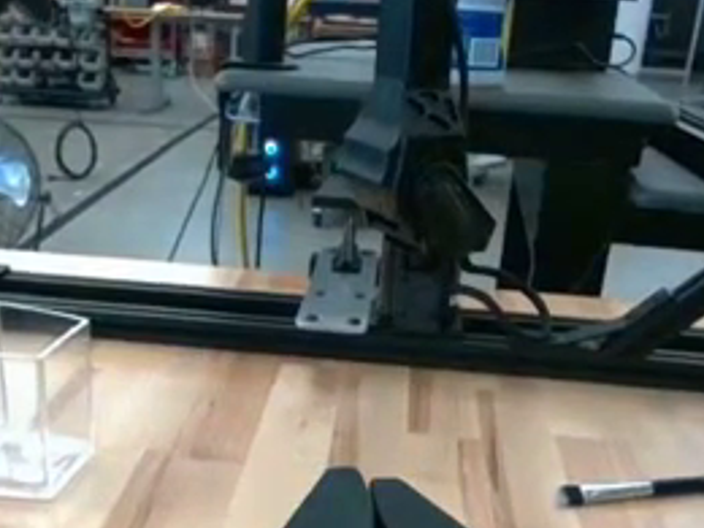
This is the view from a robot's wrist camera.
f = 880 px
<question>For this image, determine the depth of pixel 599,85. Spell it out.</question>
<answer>thirty-eight inches</answer>
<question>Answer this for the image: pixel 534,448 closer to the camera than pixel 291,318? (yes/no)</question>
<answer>yes</answer>
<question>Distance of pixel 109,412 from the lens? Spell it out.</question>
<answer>twenty inches</answer>
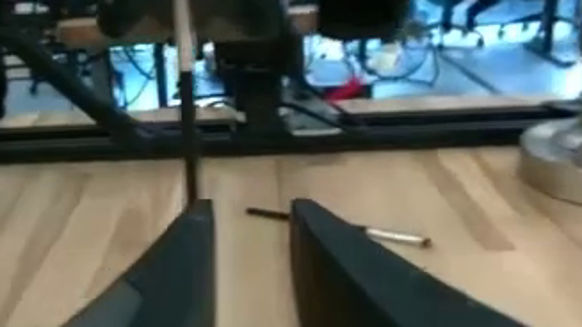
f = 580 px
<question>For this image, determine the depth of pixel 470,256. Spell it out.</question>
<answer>seventeen inches</answer>
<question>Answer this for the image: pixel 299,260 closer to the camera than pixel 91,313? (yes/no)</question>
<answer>no</answer>
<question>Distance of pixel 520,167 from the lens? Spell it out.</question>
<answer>twenty-two inches</answer>
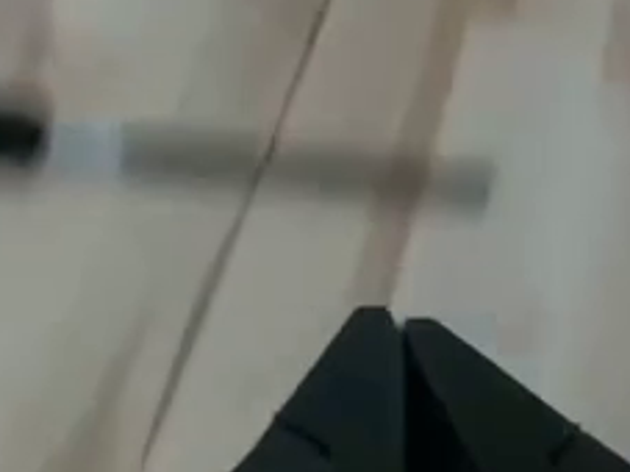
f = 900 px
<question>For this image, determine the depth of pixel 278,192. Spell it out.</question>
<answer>ten inches</answer>
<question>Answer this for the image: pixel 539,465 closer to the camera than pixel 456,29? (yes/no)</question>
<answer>yes</answer>
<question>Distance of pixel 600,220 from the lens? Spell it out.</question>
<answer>nine inches</answer>
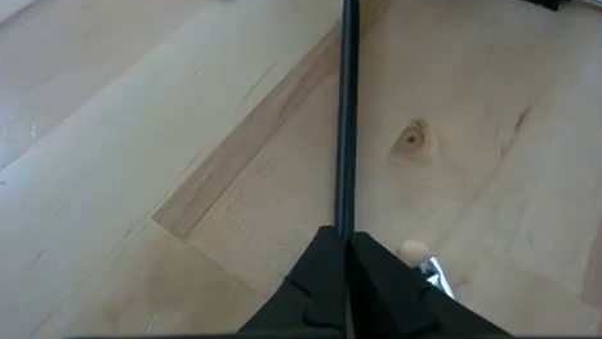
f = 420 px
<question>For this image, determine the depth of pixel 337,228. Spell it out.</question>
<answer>four inches</answer>
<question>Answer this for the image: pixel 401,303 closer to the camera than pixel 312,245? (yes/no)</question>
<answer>yes</answer>
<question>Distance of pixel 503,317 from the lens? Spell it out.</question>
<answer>four inches</answer>
